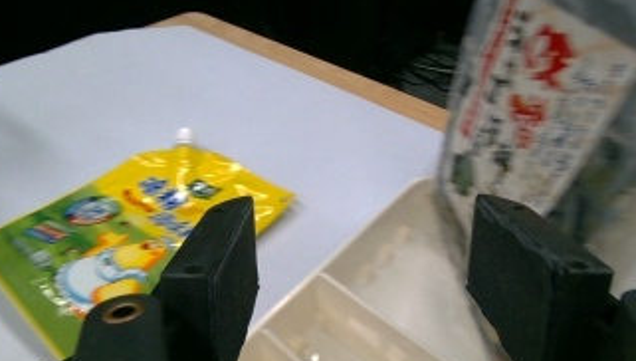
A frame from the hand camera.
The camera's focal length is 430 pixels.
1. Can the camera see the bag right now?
yep
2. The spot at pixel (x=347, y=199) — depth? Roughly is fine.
about 15 in
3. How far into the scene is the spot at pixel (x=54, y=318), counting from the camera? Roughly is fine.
about 10 in
